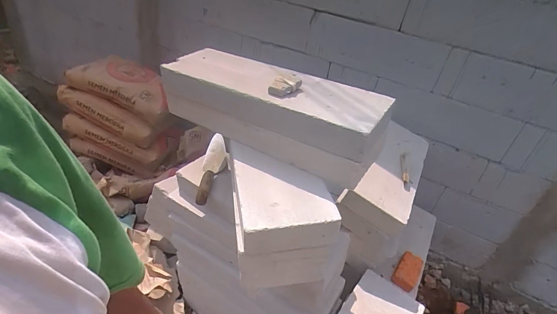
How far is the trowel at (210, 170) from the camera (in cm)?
105.2
